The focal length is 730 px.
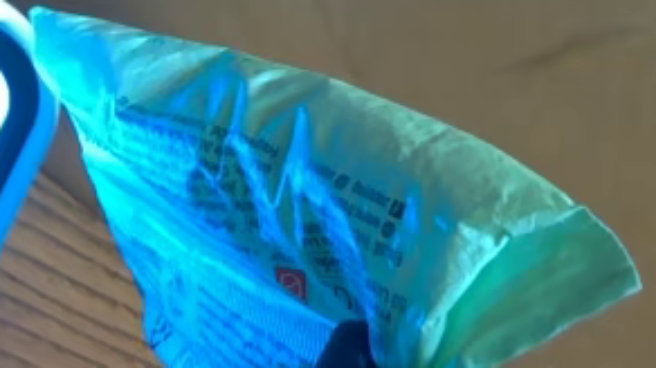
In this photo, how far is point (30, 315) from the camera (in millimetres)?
254

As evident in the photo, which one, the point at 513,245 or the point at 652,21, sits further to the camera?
the point at 652,21

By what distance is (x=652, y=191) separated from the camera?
241 mm

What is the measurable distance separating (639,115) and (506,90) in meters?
0.042

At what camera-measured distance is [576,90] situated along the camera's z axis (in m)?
0.213

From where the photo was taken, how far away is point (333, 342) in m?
0.089

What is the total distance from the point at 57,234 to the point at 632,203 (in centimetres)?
20.1

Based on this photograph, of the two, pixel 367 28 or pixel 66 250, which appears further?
pixel 66 250

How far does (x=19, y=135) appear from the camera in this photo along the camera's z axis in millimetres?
164

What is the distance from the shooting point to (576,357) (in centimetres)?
33.1

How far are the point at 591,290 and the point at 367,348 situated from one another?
2.7 centimetres

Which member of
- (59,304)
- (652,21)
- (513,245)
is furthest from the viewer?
(59,304)

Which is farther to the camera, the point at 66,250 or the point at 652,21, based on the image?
the point at 66,250

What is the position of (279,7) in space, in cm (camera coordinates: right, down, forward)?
(-1.4, -5.1, 20.8)

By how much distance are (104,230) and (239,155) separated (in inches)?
7.83

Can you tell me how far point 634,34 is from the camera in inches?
7.62

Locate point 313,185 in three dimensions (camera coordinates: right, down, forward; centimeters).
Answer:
(-0.2, 0.0, 9.4)

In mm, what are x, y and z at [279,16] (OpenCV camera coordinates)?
(-14, -49, 210)

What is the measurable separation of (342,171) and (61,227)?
0.203m

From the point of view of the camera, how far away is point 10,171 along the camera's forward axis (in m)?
0.164

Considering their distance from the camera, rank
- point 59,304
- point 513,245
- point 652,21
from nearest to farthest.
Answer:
point 513,245, point 652,21, point 59,304

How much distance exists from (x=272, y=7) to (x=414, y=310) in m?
0.142

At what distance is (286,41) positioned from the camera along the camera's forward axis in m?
0.217
